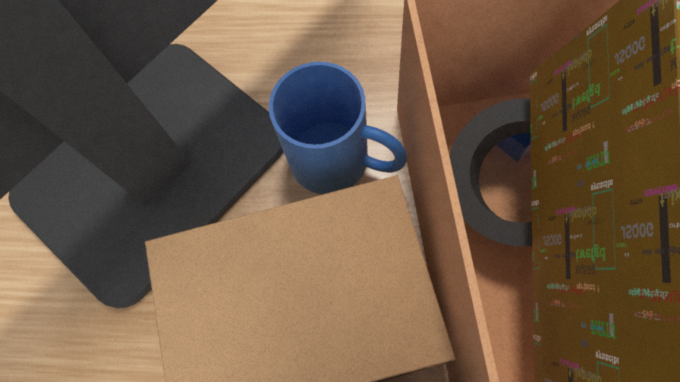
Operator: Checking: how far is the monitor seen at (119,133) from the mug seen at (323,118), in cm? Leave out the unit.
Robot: 18.1
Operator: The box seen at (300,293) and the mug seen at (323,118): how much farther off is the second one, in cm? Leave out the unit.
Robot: 11.7
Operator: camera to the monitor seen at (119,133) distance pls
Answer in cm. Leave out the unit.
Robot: 40.9
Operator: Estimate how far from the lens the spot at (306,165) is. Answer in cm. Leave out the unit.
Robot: 44.6
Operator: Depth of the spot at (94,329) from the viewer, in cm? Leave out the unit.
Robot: 47.9
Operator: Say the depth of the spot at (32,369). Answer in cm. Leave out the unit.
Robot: 47.1
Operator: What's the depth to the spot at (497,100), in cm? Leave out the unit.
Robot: 52.3
